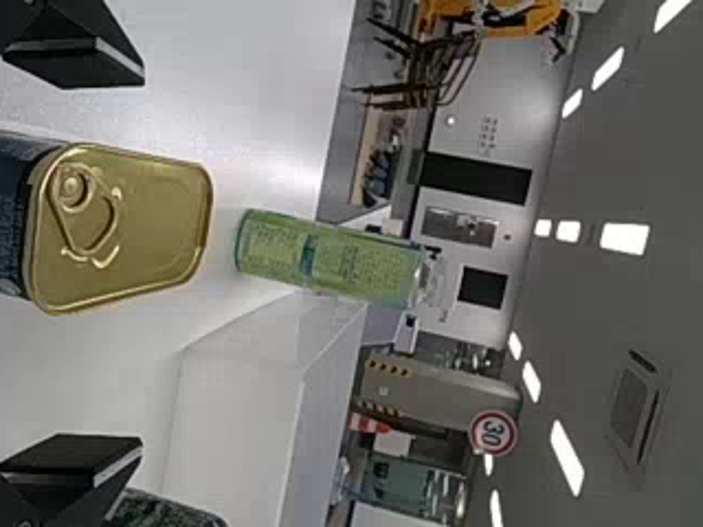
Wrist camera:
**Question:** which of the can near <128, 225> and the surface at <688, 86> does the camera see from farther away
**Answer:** The surface at <688, 86> is deeper.

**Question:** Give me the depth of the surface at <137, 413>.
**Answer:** 0.30 m from the camera.

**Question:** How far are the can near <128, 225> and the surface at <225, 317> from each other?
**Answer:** Close to 0.23 m.

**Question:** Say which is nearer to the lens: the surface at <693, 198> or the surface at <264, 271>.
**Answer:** That would be the surface at <264, 271>.

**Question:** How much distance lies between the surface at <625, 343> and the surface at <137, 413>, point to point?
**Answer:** 4.85 m

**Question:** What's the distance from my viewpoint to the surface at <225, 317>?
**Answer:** 0.40 m.

